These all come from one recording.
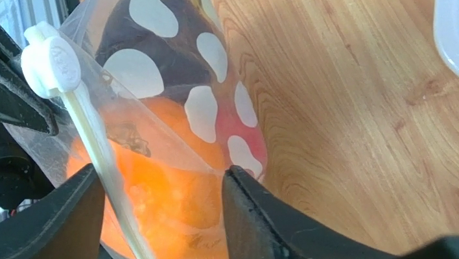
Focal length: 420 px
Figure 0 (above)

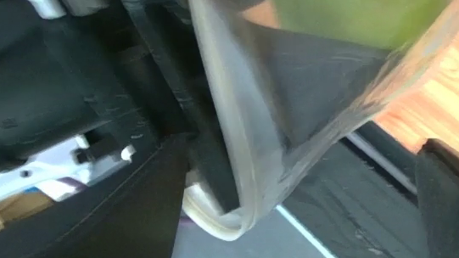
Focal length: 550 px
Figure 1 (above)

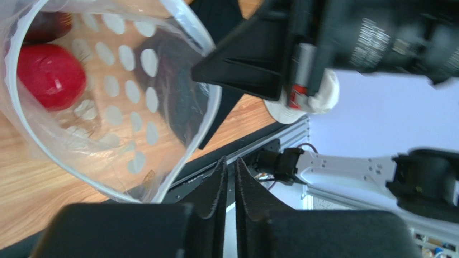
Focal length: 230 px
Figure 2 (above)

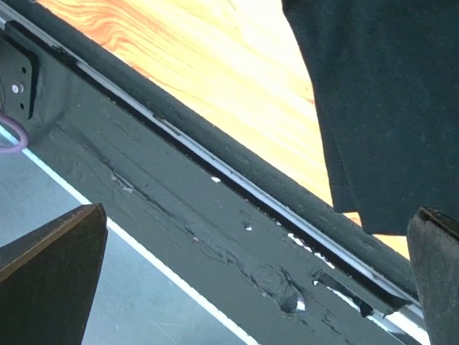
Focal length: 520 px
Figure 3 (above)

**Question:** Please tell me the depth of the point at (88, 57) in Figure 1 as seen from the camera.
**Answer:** 159mm

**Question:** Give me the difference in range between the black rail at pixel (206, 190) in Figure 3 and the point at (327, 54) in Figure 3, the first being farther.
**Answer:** 122mm

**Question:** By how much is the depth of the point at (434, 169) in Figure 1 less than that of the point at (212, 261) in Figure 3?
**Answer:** 312mm

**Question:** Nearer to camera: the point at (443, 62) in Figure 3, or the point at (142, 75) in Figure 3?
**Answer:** the point at (443, 62) in Figure 3

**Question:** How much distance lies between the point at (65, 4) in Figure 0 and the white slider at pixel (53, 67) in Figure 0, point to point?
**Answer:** 473mm

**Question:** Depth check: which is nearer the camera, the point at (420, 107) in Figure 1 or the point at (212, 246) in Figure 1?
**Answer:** the point at (420, 107) in Figure 1

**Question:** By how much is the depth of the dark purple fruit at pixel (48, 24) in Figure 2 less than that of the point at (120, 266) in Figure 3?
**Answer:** 279mm

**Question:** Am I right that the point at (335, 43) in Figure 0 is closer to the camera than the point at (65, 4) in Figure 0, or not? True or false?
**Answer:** true

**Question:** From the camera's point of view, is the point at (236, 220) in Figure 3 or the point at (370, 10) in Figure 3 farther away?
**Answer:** the point at (236, 220) in Figure 3

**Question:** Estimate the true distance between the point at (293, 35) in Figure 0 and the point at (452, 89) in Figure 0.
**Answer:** 130mm

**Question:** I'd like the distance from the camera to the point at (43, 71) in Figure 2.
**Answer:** 238mm

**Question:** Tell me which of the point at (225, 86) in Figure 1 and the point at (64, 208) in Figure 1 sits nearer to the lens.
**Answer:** the point at (64, 208) in Figure 1

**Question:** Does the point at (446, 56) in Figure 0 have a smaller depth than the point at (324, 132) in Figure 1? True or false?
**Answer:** false

